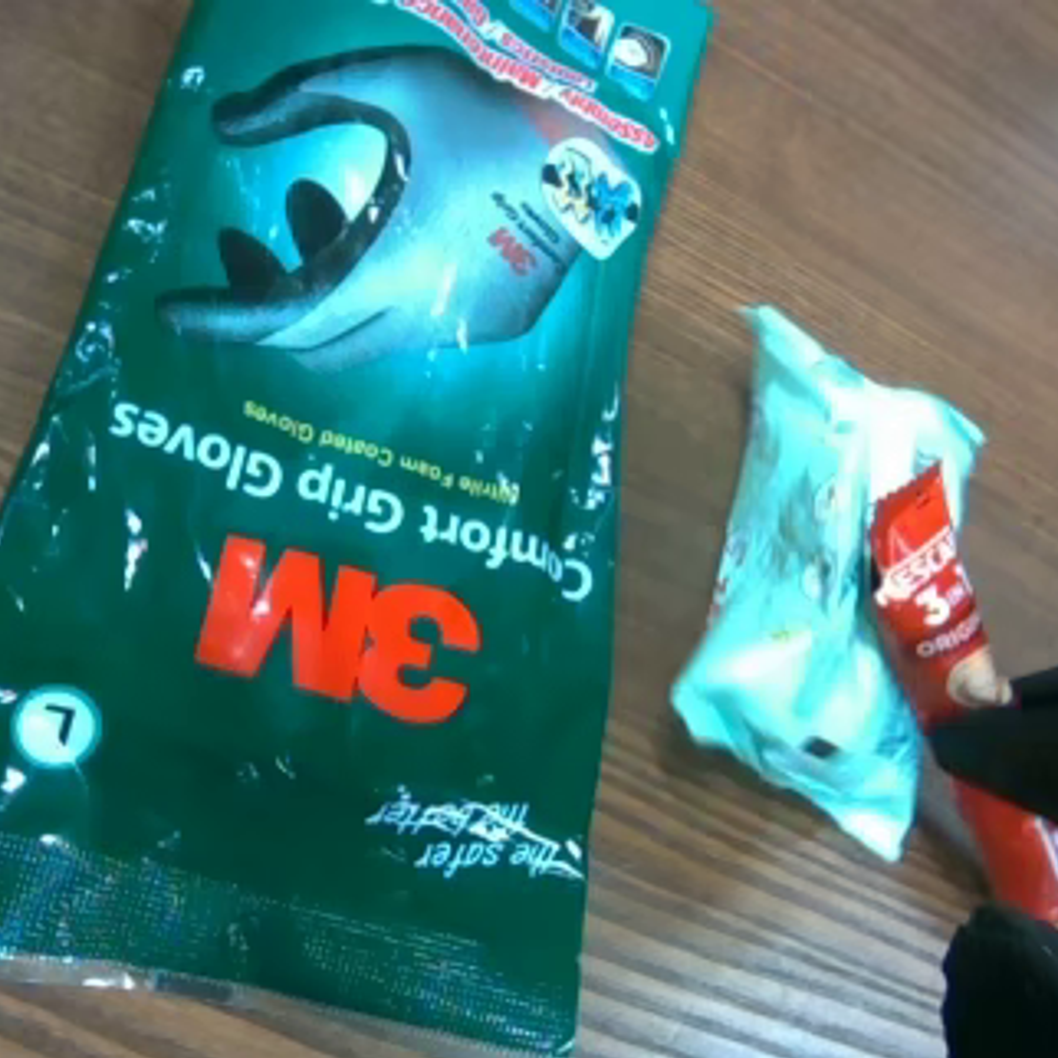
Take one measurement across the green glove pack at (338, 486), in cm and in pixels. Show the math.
Physical size ≈ 13.2 cm
Endpoints: (33, 437), (617, 532)
Apparent size = √((617 − 33)² + (532 − 437)²) = 592 px
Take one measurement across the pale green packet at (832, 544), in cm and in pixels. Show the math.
Physical size ≈ 10.9 cm
Endpoints: (788, 787), (863, 376)
Apparent size = √((863 − 788)² + (787 − 376)²) = 418 px
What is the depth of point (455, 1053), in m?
0.228
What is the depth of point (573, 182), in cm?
27.3
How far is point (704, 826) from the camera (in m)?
0.265
